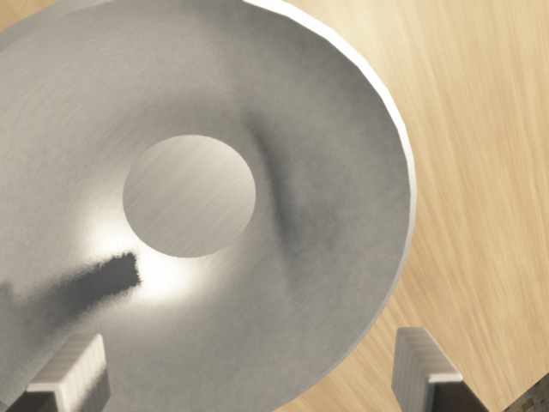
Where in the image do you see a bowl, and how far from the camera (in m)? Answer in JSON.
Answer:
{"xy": [195, 199], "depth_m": 0.182}

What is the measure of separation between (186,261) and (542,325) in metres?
0.386

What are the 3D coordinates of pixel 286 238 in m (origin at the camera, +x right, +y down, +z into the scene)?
(0.007, 0.019, 0.197)

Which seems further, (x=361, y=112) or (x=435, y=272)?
(x=435, y=272)

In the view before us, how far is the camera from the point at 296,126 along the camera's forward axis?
0.166m

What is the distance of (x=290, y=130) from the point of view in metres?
0.169

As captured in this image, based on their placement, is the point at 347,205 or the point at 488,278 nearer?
the point at 347,205

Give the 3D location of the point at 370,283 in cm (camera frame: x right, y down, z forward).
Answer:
(4.7, 3.8, 16.6)

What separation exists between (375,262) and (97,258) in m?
0.136

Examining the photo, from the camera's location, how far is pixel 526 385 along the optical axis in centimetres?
39.7

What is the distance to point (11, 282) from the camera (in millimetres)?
131

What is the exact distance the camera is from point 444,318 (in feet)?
0.981

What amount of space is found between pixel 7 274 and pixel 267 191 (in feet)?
0.397

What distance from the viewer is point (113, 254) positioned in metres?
0.174

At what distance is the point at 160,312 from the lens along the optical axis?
182 millimetres

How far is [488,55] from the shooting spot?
217mm

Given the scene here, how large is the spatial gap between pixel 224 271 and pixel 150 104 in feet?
0.328

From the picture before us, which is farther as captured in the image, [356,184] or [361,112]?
[356,184]
